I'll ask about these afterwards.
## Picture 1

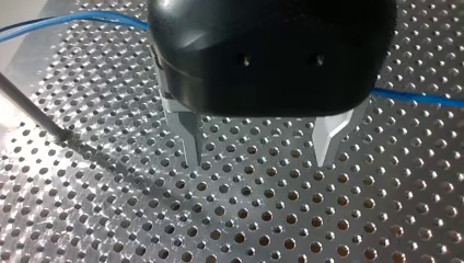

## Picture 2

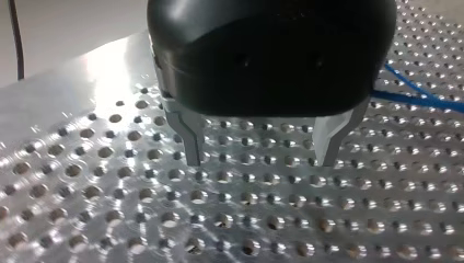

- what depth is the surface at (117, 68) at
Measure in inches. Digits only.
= 9.8
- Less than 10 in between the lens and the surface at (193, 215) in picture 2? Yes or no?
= Yes
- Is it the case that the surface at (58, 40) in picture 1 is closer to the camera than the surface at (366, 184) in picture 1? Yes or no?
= No
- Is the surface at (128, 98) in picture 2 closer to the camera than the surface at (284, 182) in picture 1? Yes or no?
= Yes
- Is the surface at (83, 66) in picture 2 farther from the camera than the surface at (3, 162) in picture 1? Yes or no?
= No
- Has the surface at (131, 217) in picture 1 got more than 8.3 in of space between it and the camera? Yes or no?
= Yes
